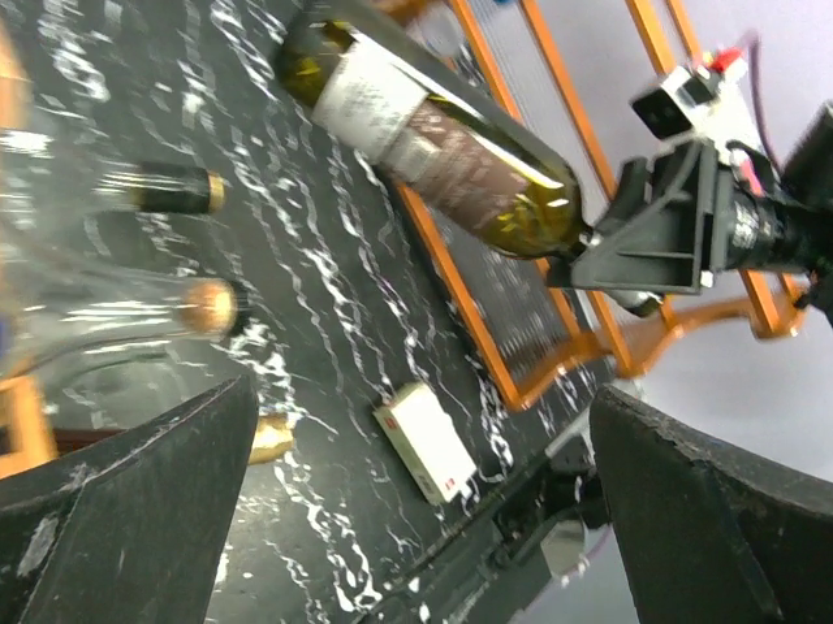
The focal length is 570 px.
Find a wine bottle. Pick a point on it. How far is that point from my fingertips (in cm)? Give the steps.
Where the fingertips would meet: pixel (418, 384), depth ≈ 14.9 cm
Wine bottle: pixel (389, 100), depth ≈ 31.0 cm
Forward = object depth - fingertip depth = 31.0 - 14.9 = 16.1 cm
Right of the fingertips ≈ -1.8 cm
Down from the fingertips ≈ -13.8 cm
Total distance = √(forward² + right² + down²) = √(16.1² + (-1.8)² + (-13.8)²) = 21.3 cm
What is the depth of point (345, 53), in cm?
30.2
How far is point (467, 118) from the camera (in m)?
0.32
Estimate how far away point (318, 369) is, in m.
0.54
